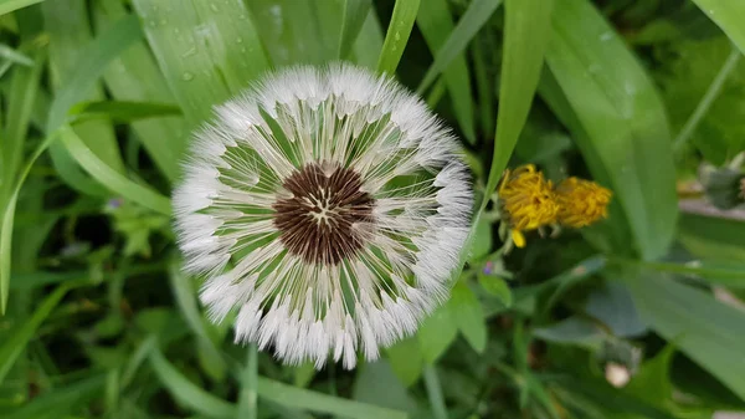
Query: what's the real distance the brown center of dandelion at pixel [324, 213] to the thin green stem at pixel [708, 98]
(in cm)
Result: 8.5 cm
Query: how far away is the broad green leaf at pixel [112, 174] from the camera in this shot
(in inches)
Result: 6.0 in
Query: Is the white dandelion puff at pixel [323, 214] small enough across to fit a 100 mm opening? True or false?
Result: True
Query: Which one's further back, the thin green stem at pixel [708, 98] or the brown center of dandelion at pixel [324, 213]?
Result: The thin green stem
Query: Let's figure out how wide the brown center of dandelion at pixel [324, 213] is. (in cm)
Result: 1.6 cm
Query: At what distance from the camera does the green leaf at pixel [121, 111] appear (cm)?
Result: 15.8 cm
